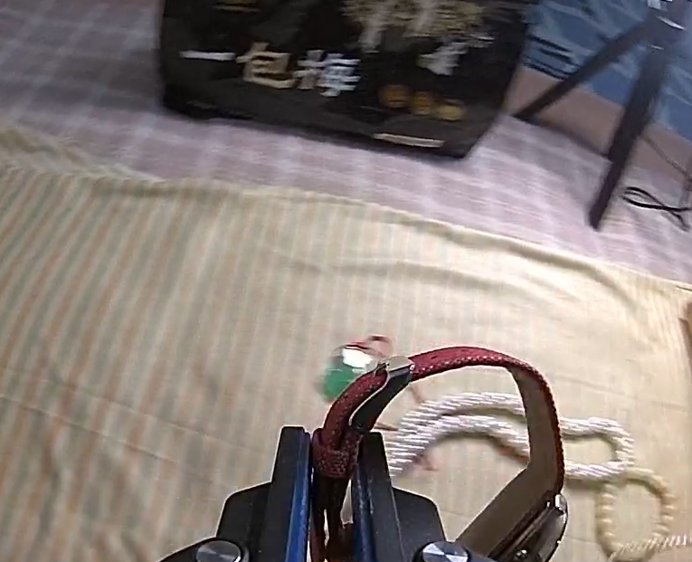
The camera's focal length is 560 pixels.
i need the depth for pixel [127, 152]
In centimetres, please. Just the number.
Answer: 32.4
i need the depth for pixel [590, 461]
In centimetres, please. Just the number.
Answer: 28.6
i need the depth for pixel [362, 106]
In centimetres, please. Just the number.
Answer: 36.4
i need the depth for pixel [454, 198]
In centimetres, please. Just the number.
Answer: 38.2
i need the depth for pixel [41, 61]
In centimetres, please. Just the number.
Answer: 35.5
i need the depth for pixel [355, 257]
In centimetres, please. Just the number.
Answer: 31.9
